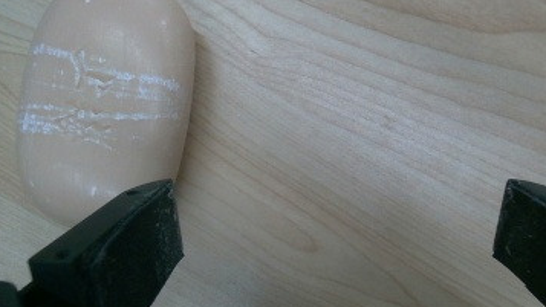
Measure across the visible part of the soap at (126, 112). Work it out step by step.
Real size ≈ 5.4 cm
Opposite edges: (20, 106), (188, 116)
Size in pixels = sqrt((188 - 20)^2 + (116 - 106)^2) = 168 px
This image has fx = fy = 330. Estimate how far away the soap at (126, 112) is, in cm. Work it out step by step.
Distance from the camera = focal length * real size / size in pixels = 330 * 5.4 / 168 = 10.6 cm
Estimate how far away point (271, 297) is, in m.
0.134
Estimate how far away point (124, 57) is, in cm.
10.8
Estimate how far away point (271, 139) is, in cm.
13.4
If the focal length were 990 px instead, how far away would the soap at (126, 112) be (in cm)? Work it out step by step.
Distance from the camera = focal length * real size / size in pixels = 990 * 5.4 / 168 = 31.8 cm
